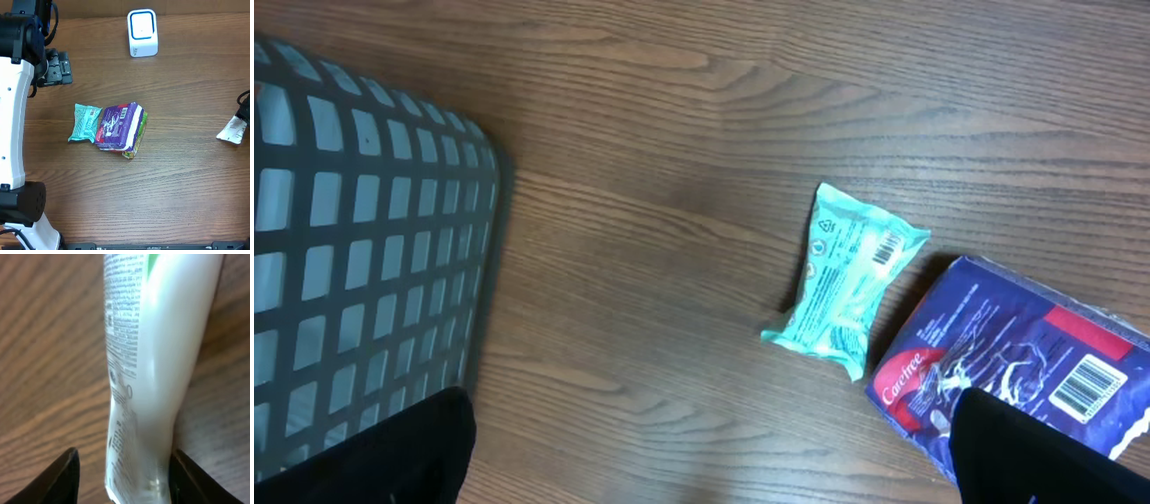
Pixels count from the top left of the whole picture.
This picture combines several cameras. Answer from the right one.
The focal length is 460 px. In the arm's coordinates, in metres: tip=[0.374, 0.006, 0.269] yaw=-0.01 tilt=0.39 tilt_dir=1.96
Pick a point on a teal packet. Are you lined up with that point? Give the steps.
Teal packet: pixel (849, 280)
Where the gripper would land: (756, 263)
Offset right in the picture ~ 0.069 m
Offset up in the picture ~ -0.007 m
Picture right, in the arm's axes = (cos(yaw), sin(yaw)) = (cos(-0.01), sin(-0.01)) = (1.000, -0.010)
Picture up, in the arm's axes = (-sin(yaw), cos(yaw)) = (0.010, 1.000)
Move = offset right * picture right + offset up * picture up = 0.069 * (1.000, -0.010) + (-0.007) * (0.010, 1.000) = (0.069, -0.008) m
Goal = tip + move = (0.374, 0.006) + (0.069, -0.008) = (0.443, -0.002) m
Length of the move = sqrt(0.069**2 + (-0.008)**2) = 0.069 m
Lined up (within 0.02 m)? 0.069 >= 0.02, so no
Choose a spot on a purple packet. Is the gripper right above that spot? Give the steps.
Purple packet: pixel (1017, 371)
Where the gripper would land: (756, 263)
Offset right in the picture ~ 0.149 m
Offset up in the picture ~ -0.045 m
Picture right, in the arm's axes = (cos(yaw), sin(yaw)) = (cos(-0.01), sin(-0.01)) = (1.000, -0.010)
Picture up, in the arm's axes = (-sin(yaw), cos(yaw)) = (0.010, 1.000)
Move = offset right * picture right + offset up * picture up = 0.149 * (1.000, -0.010) + (-0.045) * (0.010, 1.000) = (0.149, -0.046) m
Goal = tip + move = (0.374, 0.006) + (0.149, -0.046) = (0.523, -0.040) m
Length of the move = sqrt(0.149**2 + (-0.046)**2) = 0.156 m
Lined up (within 0.02 m)? 0.156 >= 0.02, so no
